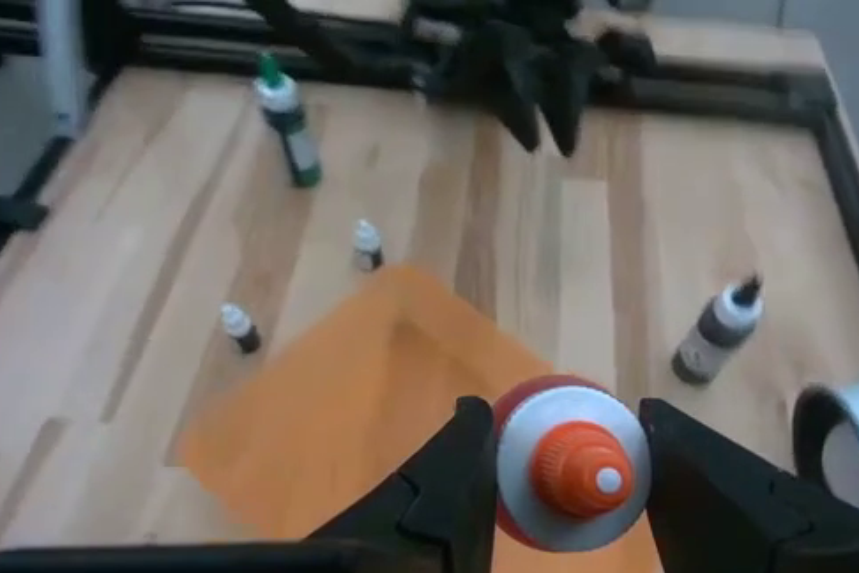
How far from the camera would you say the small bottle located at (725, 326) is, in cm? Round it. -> 38
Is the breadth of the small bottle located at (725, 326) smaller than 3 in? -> yes
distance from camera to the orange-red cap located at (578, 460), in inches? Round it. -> 3
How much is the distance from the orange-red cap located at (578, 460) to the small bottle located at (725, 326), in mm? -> 319
